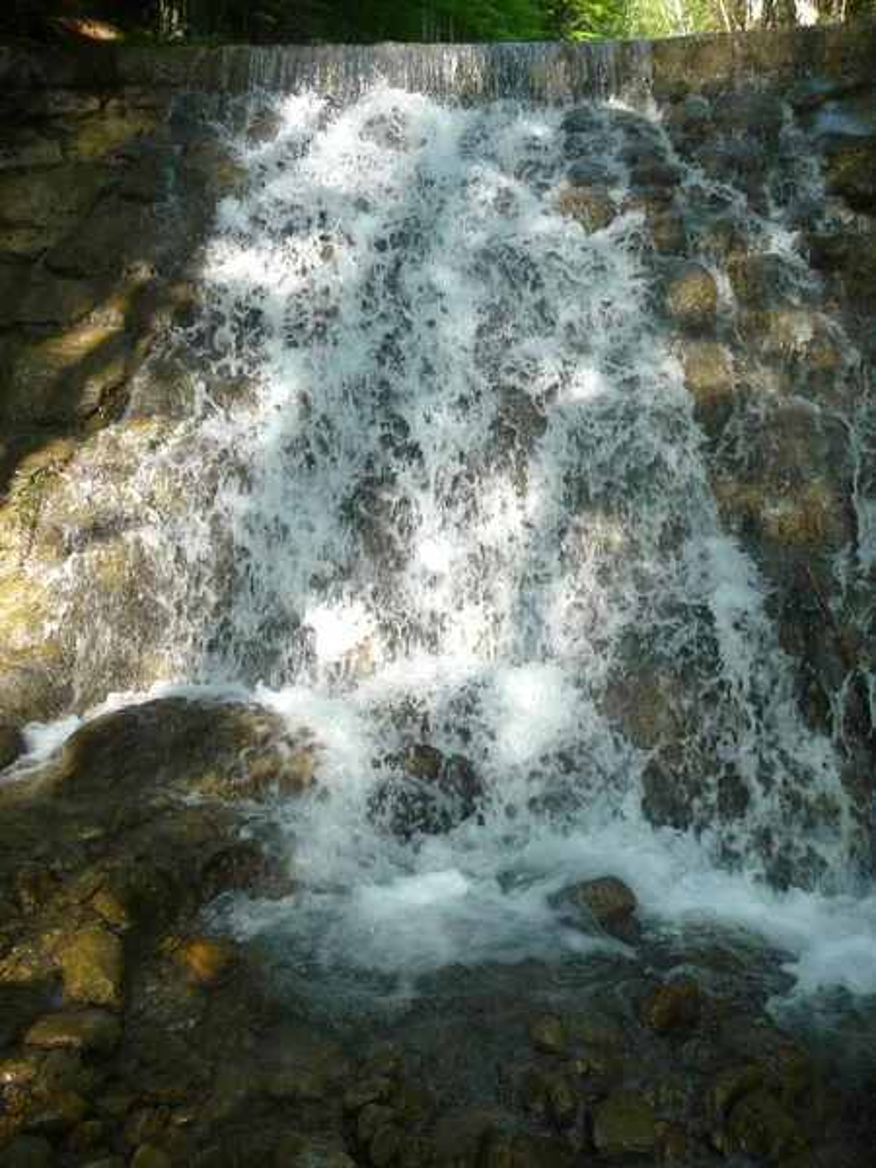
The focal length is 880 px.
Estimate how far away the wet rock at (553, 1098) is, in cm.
313.1
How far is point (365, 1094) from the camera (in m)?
3.084
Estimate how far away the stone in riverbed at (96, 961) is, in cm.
358.6
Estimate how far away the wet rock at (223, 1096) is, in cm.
307.0
